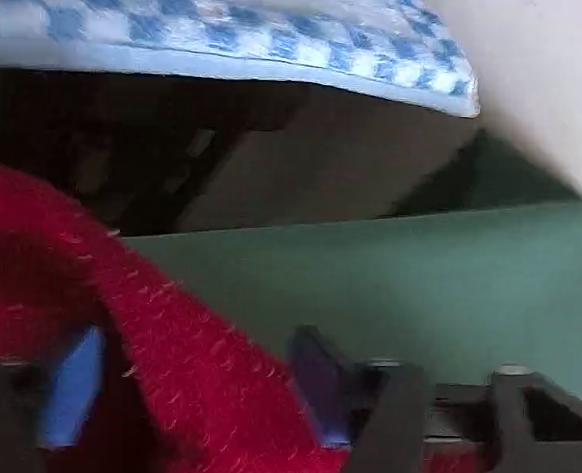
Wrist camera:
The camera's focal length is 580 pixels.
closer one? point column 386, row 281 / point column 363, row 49 point column 386, row 281
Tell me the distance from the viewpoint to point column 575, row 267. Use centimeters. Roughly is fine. 36
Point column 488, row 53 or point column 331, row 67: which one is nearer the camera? point column 331, row 67
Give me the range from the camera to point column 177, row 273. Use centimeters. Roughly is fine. 21
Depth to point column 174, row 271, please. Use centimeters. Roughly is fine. 21
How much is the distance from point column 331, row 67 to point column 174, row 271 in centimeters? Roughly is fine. 21
